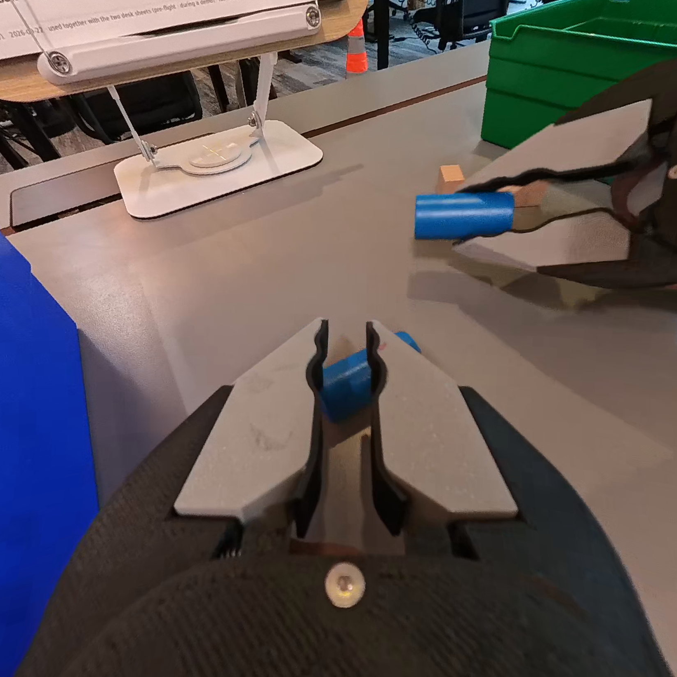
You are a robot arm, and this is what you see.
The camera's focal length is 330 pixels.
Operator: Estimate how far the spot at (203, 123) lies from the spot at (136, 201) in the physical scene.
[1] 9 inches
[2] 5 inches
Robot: 1
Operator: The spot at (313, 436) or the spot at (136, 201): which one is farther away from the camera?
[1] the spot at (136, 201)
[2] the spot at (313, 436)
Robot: 1
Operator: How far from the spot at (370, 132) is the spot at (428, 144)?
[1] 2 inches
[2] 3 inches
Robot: 2
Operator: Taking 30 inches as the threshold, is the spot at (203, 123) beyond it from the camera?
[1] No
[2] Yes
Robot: 1
